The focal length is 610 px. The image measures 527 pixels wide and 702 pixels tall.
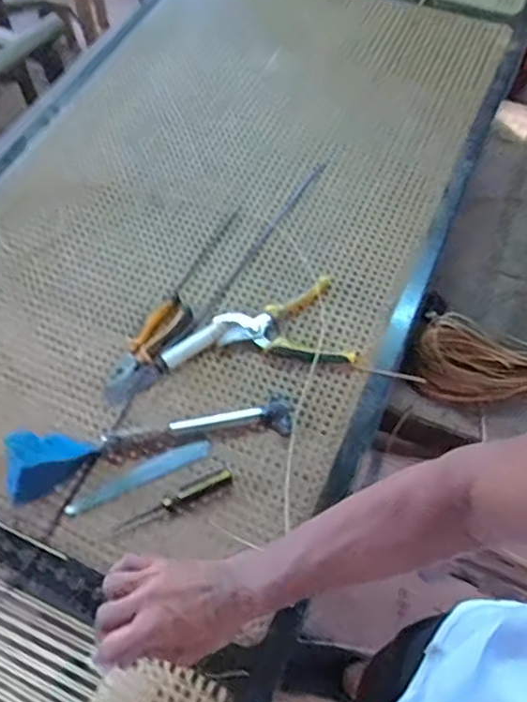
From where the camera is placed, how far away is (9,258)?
920 millimetres

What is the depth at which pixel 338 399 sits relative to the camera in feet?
2.60

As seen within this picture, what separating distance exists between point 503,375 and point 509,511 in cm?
51.0

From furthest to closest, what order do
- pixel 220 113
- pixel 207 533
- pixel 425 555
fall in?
pixel 220 113, pixel 207 533, pixel 425 555

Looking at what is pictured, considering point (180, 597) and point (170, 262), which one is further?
point (170, 262)

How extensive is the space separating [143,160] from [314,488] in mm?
603

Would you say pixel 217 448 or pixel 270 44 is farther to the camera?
pixel 270 44

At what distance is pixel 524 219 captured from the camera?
3.458 ft

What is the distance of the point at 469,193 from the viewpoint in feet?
3.45

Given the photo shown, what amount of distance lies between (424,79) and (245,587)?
0.90 meters

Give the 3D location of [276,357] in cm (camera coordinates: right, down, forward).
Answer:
(1.7, 0.8, 81.7)

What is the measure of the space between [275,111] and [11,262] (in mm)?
496

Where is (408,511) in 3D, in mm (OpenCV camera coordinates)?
(115, 127, 488)

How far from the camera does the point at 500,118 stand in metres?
1.14

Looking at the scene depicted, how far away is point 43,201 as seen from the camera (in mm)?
969

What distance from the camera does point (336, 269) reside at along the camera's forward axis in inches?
34.64

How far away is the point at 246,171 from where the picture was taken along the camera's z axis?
974 millimetres

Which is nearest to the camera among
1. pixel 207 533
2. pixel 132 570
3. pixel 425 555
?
pixel 425 555

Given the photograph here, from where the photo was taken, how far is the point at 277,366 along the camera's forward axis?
815 mm

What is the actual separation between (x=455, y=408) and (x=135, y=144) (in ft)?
2.18

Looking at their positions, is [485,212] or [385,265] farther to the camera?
[485,212]

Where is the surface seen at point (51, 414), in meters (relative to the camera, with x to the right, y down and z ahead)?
(-0.277, 0.083, 0.806)

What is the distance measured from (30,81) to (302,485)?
70.88 inches
